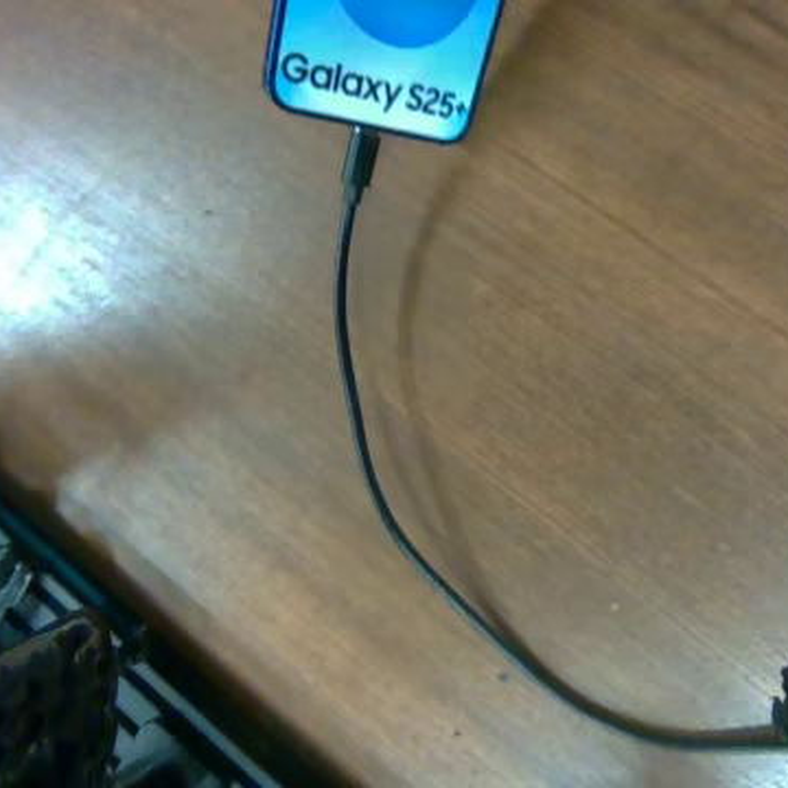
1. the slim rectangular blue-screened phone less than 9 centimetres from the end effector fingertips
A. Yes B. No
B.
